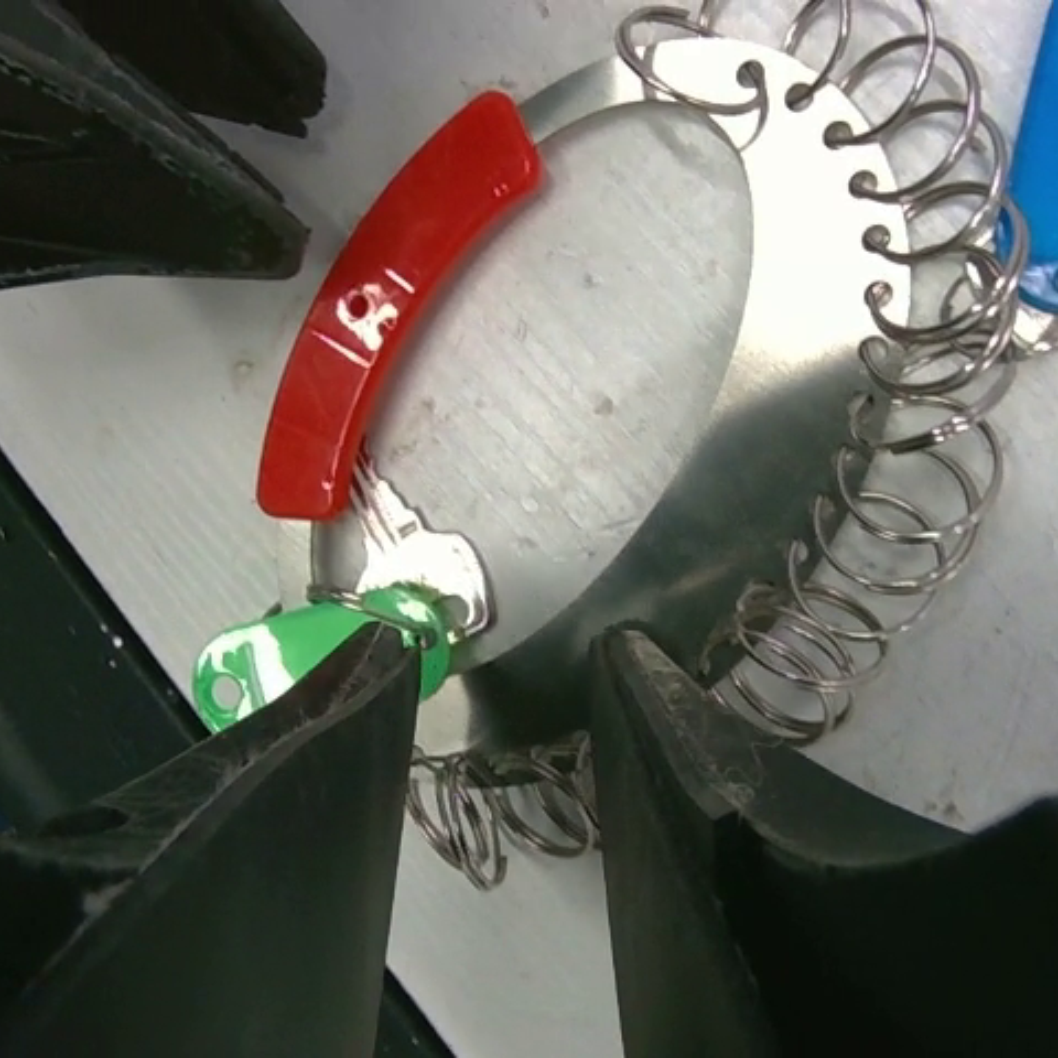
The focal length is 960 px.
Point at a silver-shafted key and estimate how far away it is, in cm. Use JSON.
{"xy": [411, 556], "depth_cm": 17.5}
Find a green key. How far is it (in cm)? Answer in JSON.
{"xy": [261, 655], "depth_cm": 17.1}
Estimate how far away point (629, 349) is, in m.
0.158
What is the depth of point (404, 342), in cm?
17.1
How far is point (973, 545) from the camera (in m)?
0.144
